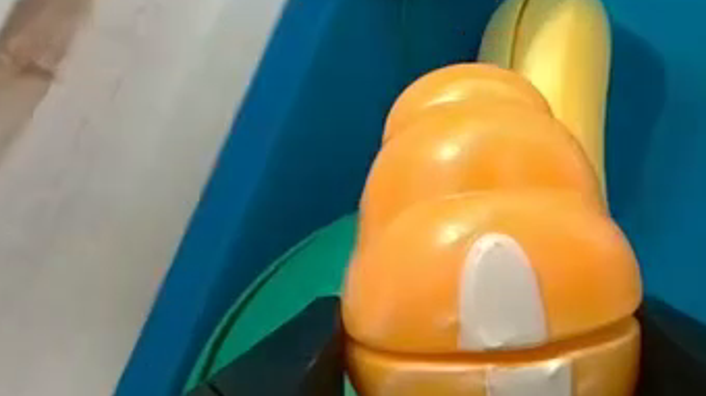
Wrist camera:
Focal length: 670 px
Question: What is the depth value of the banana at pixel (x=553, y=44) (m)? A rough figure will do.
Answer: Looks like 0.17 m.

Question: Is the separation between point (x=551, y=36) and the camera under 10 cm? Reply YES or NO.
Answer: NO

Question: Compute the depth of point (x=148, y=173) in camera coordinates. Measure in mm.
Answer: It's 186 mm away.

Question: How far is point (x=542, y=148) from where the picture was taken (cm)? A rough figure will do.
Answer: 9 cm from the camera.

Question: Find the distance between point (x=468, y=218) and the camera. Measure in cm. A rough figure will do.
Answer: Maybe 8 cm.

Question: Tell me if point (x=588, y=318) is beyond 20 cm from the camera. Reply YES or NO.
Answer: NO

